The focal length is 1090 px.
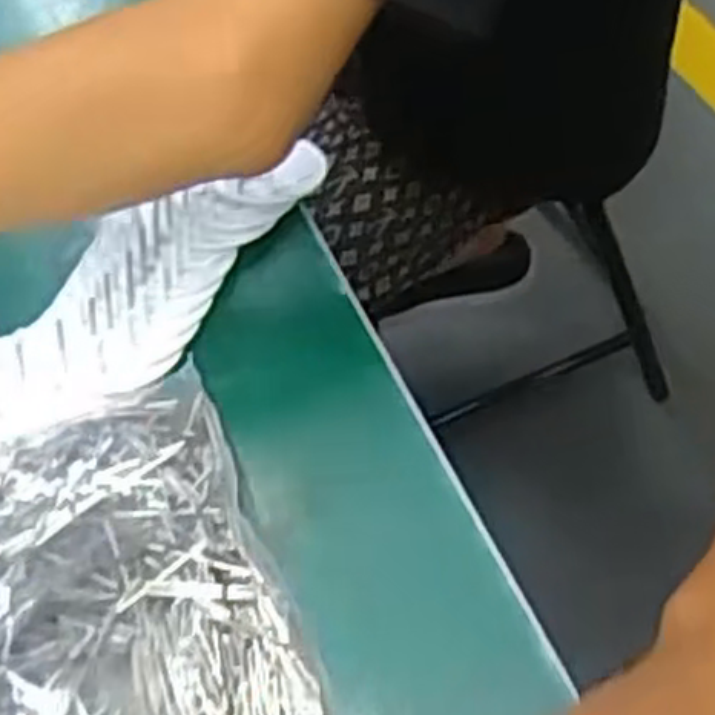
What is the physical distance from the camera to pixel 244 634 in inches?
16.01

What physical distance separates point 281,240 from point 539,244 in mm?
719

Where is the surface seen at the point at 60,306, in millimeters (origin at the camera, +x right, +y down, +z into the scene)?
(-127, -24, 488)

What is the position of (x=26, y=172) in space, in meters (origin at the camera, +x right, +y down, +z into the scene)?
(-0.121, -0.069, 0.412)

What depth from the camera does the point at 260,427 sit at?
1.524 ft

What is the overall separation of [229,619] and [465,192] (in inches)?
18.75

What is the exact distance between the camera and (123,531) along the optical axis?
0.420 metres

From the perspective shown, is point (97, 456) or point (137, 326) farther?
point (137, 326)

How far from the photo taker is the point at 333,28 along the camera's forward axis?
1.335 feet

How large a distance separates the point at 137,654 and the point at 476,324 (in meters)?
0.843

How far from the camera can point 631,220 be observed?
1275mm

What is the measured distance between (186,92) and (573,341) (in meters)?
0.899

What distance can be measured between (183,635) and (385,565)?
0.249ft

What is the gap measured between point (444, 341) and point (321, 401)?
74.3 cm

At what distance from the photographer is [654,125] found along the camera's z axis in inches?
32.71

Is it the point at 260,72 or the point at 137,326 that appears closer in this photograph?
the point at 260,72

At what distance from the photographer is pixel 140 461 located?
0.435m

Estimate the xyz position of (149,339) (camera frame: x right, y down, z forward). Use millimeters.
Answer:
(-89, -9, 490)

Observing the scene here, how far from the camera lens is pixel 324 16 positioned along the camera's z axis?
0.402 metres

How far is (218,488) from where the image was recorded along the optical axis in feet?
1.425
